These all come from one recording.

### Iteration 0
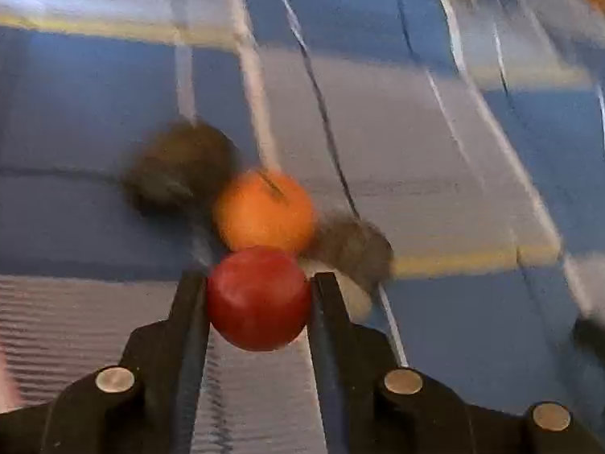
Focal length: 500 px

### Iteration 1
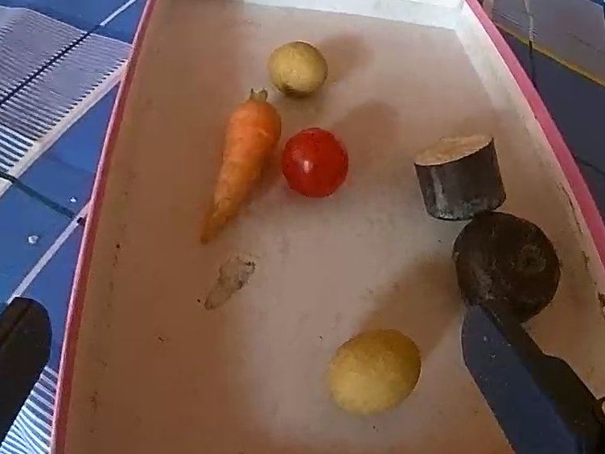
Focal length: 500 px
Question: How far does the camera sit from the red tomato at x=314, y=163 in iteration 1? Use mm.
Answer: The camera sees the red tomato at x=314, y=163 in iteration 1 at a depth of 181 millimeters.

